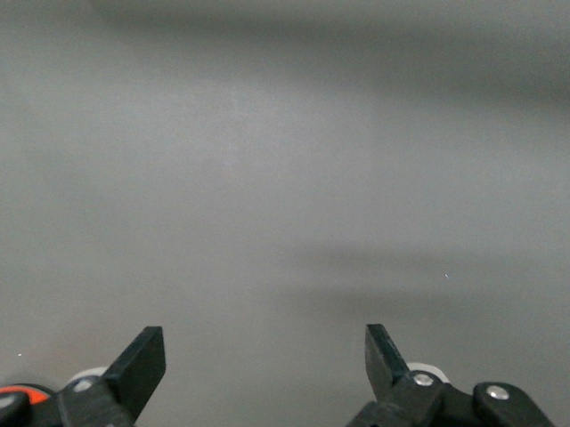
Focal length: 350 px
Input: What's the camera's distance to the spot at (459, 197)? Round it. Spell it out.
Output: fifty-two centimetres
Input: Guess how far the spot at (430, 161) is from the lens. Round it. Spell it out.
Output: fifty-two centimetres
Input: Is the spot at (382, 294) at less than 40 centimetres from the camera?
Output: no
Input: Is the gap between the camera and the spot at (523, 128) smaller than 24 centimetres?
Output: no
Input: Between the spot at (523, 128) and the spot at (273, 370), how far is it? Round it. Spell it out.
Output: fifty-four centimetres
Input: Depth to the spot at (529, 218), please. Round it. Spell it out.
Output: fifty-two centimetres
